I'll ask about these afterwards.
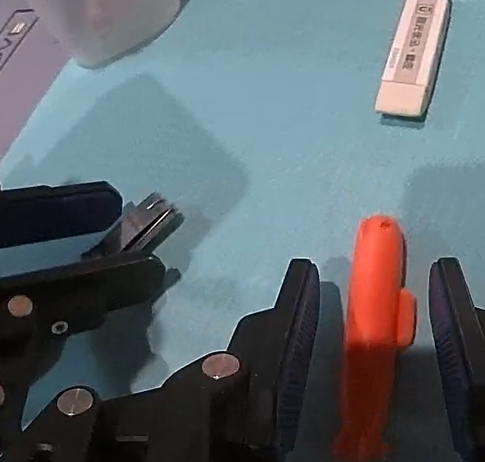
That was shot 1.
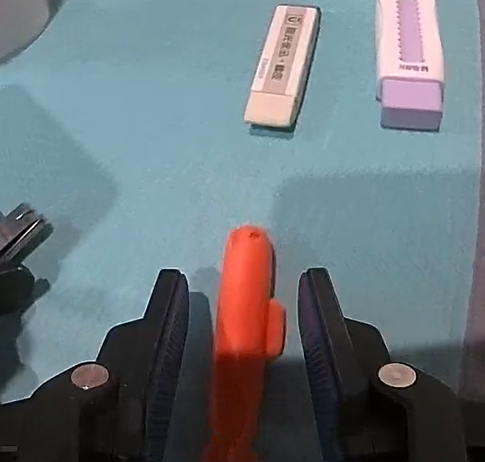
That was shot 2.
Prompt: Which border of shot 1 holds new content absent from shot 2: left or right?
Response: Left.

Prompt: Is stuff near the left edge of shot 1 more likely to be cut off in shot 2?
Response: Yes.

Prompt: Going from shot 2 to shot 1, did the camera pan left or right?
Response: Left.

